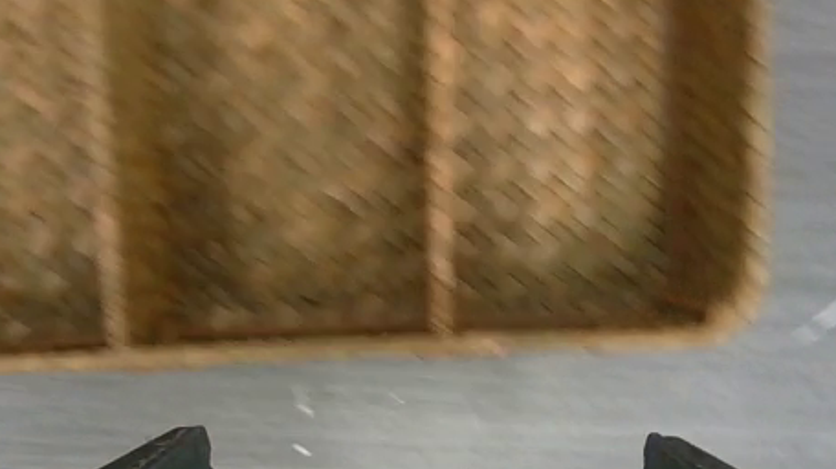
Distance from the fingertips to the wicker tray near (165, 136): 15.8 cm.
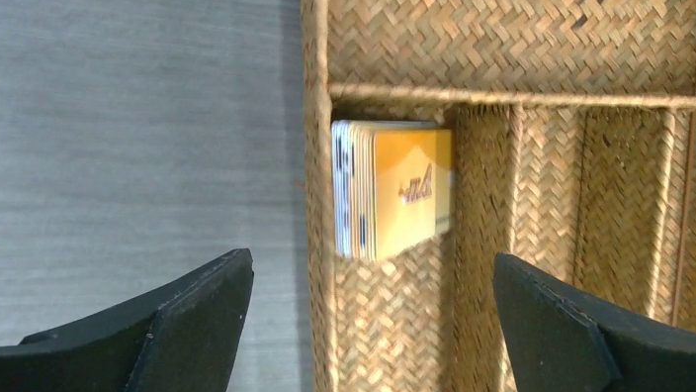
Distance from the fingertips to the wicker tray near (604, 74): 20.0 cm.
